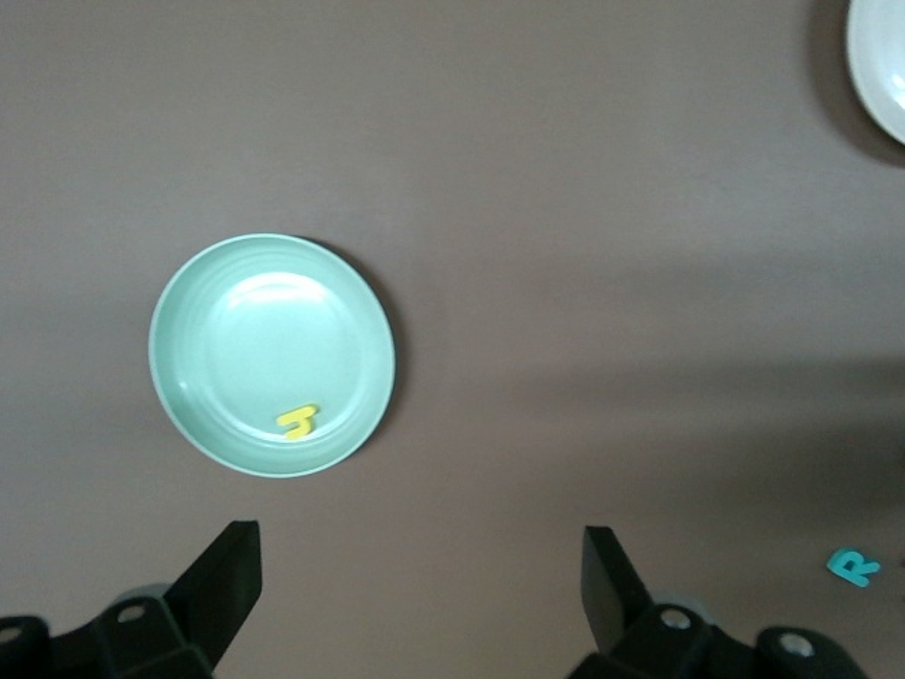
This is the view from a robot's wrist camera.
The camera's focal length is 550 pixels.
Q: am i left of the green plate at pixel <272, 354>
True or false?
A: False.
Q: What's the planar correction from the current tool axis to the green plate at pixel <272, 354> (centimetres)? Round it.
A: Left: 15 centimetres / up: 3 centimetres.
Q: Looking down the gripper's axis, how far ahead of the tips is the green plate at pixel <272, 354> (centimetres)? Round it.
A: Approx. 30 centimetres.
